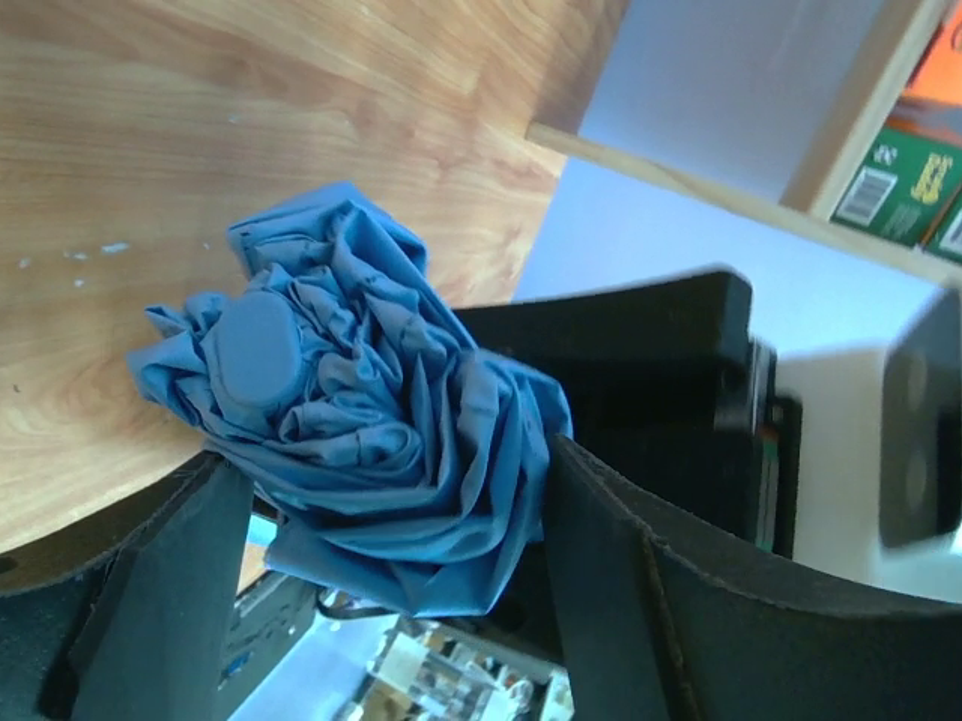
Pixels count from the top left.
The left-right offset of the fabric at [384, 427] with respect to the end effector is 0.002 metres to the left.
